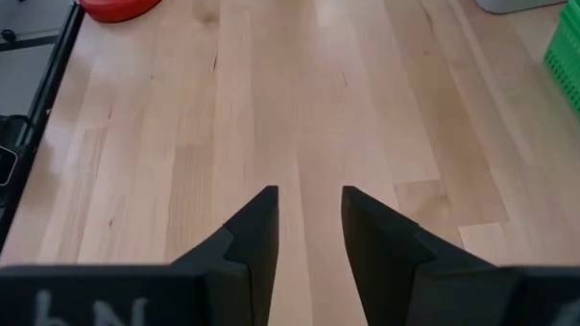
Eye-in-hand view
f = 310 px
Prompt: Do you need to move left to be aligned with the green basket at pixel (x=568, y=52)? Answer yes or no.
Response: No.

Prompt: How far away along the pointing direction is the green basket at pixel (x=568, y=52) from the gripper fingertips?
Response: About 245 mm.

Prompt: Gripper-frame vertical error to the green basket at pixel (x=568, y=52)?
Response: Up: 41 mm.

